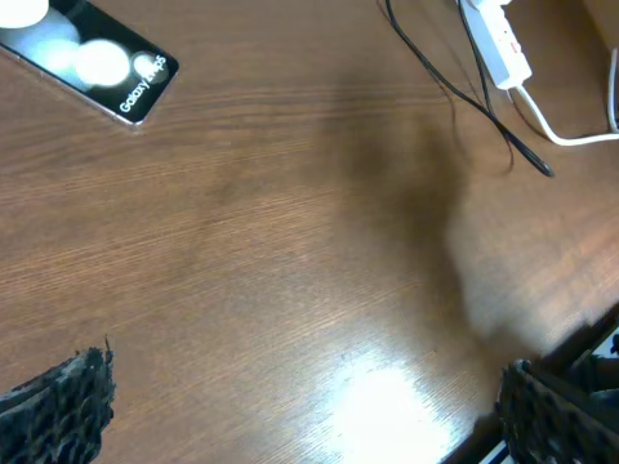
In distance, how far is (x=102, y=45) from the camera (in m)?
0.305

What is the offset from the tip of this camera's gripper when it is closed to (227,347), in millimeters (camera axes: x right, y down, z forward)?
(-57, 46, 195)

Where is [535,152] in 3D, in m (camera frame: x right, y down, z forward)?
(0.306, -0.107, 0.559)

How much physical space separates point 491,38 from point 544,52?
18.1 cm

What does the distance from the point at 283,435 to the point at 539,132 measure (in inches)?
20.76

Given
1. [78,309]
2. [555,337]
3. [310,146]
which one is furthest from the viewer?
[555,337]

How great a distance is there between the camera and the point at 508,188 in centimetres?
50.4

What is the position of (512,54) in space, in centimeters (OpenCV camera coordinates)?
(27.2, -23.7, 55.3)

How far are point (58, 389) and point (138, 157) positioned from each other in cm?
24.4

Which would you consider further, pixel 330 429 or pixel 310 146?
pixel 310 146

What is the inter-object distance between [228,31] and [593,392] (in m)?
0.486

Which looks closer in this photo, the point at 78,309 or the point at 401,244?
the point at 78,309

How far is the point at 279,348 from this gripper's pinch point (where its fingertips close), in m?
0.220

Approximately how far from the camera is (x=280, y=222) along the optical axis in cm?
33.9

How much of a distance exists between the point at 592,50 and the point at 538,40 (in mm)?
183

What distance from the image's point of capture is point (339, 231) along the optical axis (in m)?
0.365

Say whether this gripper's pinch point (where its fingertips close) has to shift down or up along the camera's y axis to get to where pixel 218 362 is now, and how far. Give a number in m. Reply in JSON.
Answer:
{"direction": "down", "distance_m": 0.055}

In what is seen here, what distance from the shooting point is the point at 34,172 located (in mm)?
265

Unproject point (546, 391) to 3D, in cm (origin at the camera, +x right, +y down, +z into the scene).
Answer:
(4.7, 3.2, 8.2)

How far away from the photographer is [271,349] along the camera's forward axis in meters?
0.305

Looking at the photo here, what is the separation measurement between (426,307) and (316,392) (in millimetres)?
137

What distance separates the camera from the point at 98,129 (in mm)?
291

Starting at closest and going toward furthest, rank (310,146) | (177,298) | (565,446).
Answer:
(565,446) < (177,298) < (310,146)

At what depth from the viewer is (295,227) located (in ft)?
1.129

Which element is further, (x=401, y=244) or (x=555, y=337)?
(x=555, y=337)

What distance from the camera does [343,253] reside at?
1.180ft

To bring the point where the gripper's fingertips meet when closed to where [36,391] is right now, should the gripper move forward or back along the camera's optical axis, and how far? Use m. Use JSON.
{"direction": "back", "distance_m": 0.018}
